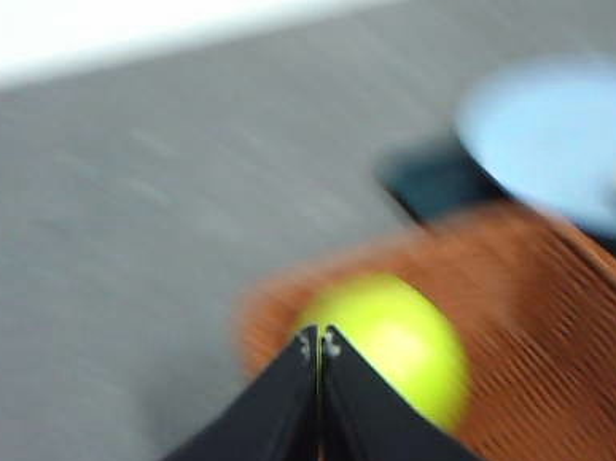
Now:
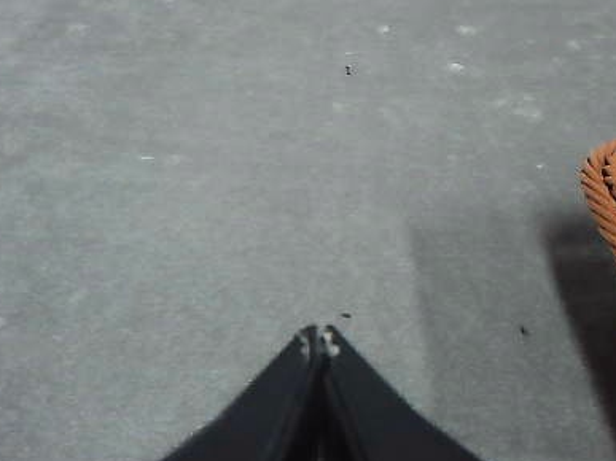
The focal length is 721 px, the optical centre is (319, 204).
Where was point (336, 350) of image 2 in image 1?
on the gripper
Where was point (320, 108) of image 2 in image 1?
[37, 285]
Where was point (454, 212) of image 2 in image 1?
[170, 363]
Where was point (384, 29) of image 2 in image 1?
[87, 169]
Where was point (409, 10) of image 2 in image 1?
[109, 139]
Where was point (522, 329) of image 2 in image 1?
out of view
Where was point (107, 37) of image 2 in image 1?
out of view
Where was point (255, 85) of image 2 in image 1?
out of view
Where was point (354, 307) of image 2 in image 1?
out of view
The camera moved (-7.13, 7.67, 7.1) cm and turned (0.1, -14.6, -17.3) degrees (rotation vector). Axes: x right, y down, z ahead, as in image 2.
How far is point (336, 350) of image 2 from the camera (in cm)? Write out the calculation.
Match in image 1: it moves with the camera, so can't triangulate
Depth ~ 11.9 cm
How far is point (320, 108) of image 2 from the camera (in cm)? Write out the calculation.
Match in image 1: (37, 285)
Lens distortion: small
With the camera's turn undone = (37, 285) rotated by (-0.1, 14.6, 17.3) degrees = (220, 226)
Disparity in y = 226 - 108 = 118 px
Pixels from centre = 226 - 204 = 22 px
Depth = (focal length * move down - pixels from centre * move ahead) / disparity = (721 * 7.67 - 22 * 7.1) / 118 = (5530.07 - 156.2) / 118 = 5373.87 / 118 = 45.5 cm
